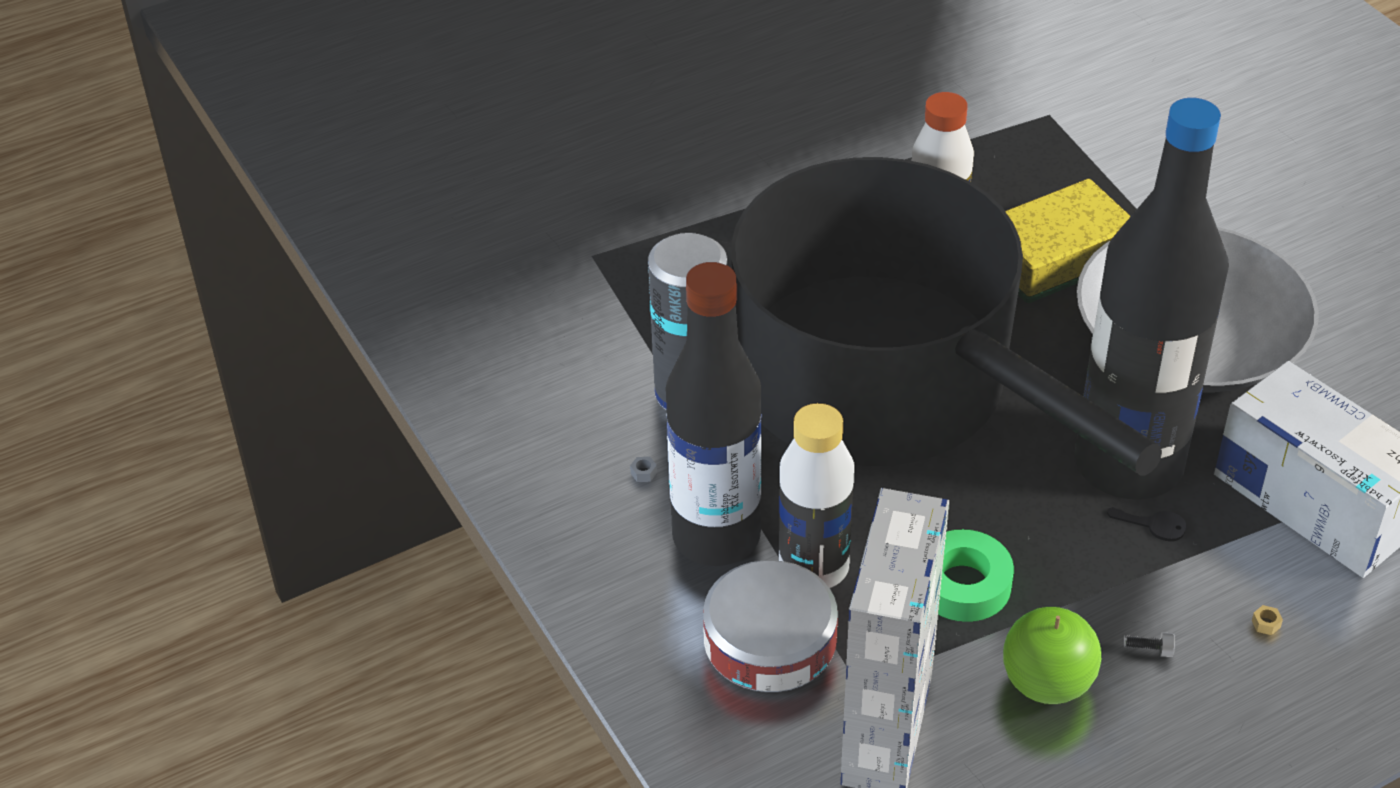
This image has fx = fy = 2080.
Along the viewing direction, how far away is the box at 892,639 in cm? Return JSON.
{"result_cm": 115}

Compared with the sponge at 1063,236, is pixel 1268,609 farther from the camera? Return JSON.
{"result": false}

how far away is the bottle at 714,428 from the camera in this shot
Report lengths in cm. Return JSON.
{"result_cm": 129}

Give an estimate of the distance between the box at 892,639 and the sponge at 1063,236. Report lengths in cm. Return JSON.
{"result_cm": 50}

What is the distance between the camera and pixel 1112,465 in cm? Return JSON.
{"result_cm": 140}

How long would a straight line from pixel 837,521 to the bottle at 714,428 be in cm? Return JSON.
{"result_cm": 10}

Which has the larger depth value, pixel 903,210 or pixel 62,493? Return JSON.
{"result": "pixel 62,493"}

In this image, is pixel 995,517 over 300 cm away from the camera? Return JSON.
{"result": false}

